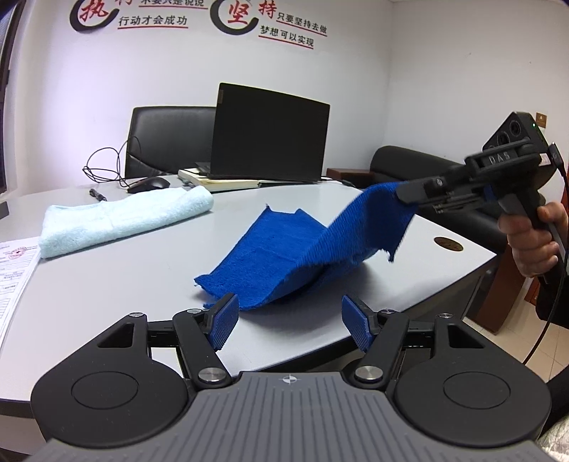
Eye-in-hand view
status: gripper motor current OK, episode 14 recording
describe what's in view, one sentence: A robot gripper lifts one end of a dark blue cloth off a pale table, with a rolled light-blue towel, a mouse and a black screen further back and red and black Chinese lettering on the wall.
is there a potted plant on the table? No, there's no plant on the table.
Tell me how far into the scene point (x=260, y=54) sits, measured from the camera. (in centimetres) 169.6 cm.
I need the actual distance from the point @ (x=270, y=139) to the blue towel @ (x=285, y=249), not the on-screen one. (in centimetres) 37.9 cm.
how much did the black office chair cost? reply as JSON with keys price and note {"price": null, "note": "can't tell the price from a photo"}
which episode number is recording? Episode 14
